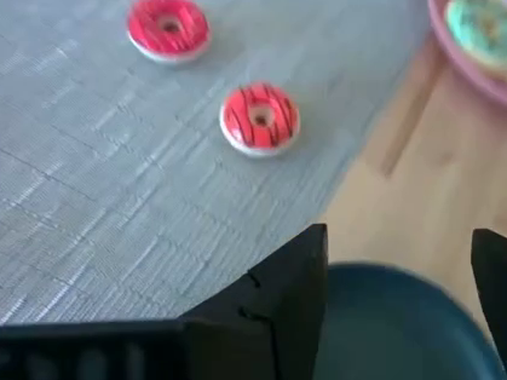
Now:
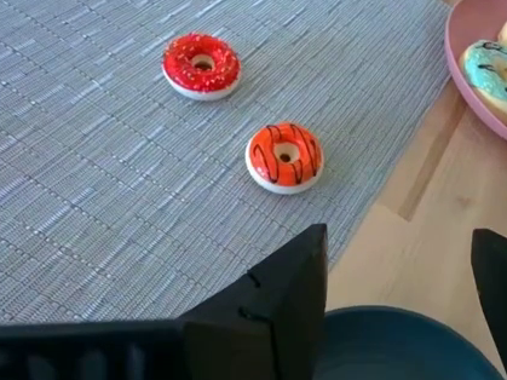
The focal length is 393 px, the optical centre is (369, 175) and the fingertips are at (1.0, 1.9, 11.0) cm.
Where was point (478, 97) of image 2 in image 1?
[462, 52]
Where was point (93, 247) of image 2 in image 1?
[73, 216]
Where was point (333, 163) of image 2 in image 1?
[310, 123]
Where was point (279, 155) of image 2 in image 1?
[253, 118]
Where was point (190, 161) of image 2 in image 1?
[164, 127]
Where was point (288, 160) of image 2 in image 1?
[263, 123]
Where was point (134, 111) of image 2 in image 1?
[103, 78]
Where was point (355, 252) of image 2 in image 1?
[336, 210]
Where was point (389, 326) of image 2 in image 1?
[371, 279]
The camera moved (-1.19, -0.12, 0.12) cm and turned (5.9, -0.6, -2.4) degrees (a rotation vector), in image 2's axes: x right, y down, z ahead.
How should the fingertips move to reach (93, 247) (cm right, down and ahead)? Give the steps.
Match in image 1: (73, 216)
Lens distortion: small
With the camera's turn undone = (73, 216) rotated by (-5.9, 0.6, 2.4) degrees = (73, 244)
Disparity in x = 73 - 93 = -20 px
Pixels from centre = 73 - 369 = -296 px
Depth = (focal length * move right - pixels from centre * move ahead) / disparity = (393 * (-1.19) - (-296) * 0.12) / (-20) = (-467.67 - (-35.52)) / (-20) = -432.15 / (-20) = 21.6 cm
Right of the camera ~ -15.4 cm
Down from the camera ~ 4.0 cm
From the fingertips = (right, down, depth) - fingertips = (-15.4, 4.0, 21.6) - (1.0, 1.9, 11.0) = (-16.4, 2.1, 10.6) cm
Between the fingers? no
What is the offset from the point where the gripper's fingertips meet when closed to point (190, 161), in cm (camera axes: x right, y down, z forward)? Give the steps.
Match in image 1: (164, 127)
Lens distortion: small
With the camera's turn undone = (164, 127) rotated by (-5.9, 0.6, 2.4) degrees = (172, 160)
Disparity in x = 172 - 190 = -18 px
Pixels from centre = 172 - 369 = -197 px
Depth = (focal length * move right - pixels from centre * move ahead) / disparity = (393 * (-1.19) - (-197) * 0.12) / (-18) = (-467.67 - (-23.64)) / (-18) = -444.03 / (-18) = 24.7 cm
Right of the camera = (x - centre x) * depth / focal length = (190 - 369) * 24.7 / 393 = -11.3 cm
Down from the camera = (y - centre y) * depth / focal length = (161 - 175) * 24.7 / 393 = -0.9 cm
From the fingertips = (right, down, depth) - fingertips = (-11.3, -0.9, 24.7) - (1.0, 1.9, 11.0) = (-12.3, -2.8, 13.7) cm
Between the fingers? no
